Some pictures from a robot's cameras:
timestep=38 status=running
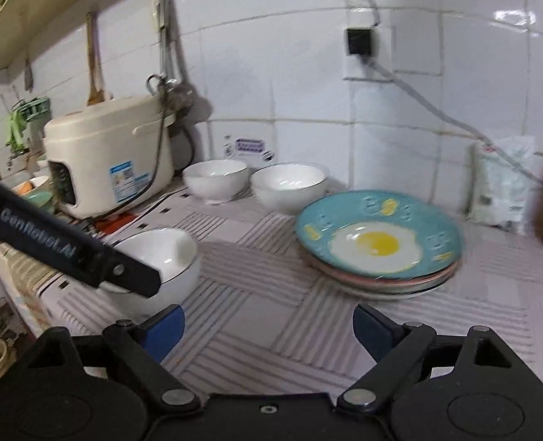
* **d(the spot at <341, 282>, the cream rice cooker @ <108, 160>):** 42.5 cm
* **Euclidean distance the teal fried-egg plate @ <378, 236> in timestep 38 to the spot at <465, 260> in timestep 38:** 12.8 cm
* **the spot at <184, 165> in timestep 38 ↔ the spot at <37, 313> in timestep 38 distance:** 45.3 cm
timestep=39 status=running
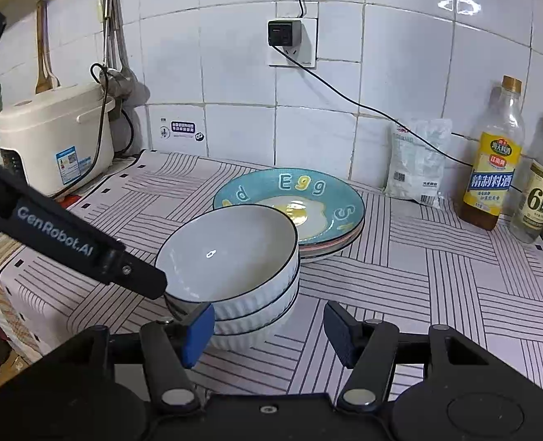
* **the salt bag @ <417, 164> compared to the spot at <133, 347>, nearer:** the spot at <133, 347>
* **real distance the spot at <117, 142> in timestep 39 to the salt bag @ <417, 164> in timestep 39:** 65.8 cm
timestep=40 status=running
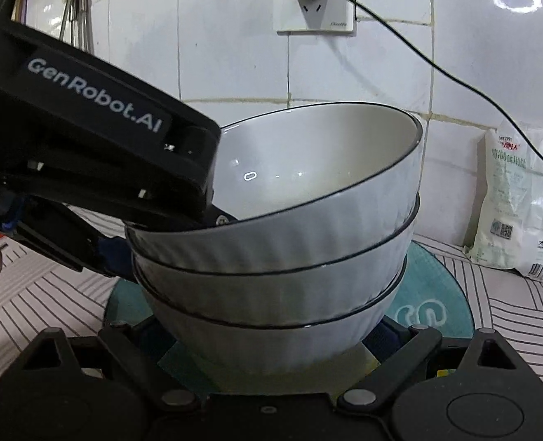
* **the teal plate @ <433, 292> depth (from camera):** 16.7 cm
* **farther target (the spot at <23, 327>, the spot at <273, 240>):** the spot at <23, 327>
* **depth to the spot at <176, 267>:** 7.5 cm
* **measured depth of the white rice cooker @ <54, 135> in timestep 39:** 44.8 cm
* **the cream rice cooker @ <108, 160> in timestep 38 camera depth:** 47.2 cm
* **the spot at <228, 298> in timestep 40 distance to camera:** 7.6 cm
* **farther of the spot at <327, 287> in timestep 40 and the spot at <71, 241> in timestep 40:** the spot at <71, 241> in timestep 40
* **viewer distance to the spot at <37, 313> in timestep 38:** 40.4 cm
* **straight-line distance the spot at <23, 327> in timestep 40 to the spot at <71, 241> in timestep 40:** 14.8 cm
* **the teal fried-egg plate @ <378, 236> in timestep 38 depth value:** 37.0 cm
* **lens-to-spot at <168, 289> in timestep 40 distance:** 8.1 cm
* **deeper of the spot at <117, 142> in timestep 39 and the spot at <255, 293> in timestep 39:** the spot at <117, 142> in timestep 39
